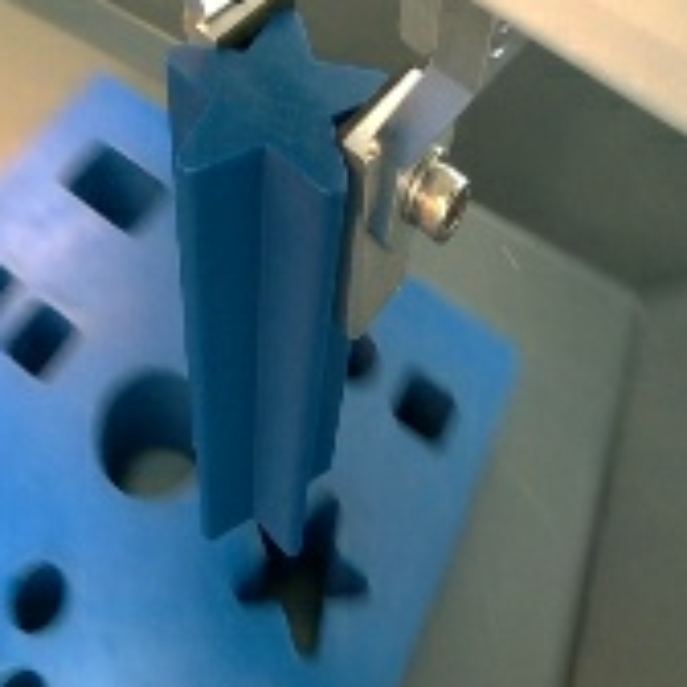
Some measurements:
Tell me the distance between the camera and the spot at pixel (639, 599). Give it in cm. Digits only. Answer: 26.7
need distance the spot at pixel (136, 550) to the spot at pixel (67, 521)
Give it in cm. Digits only. Answer: 2.6
Tell me how far into the scene the spot at pixel (480, 210) sits, measured from the camera. Give it in cm. Digits only. Answer: 39.1
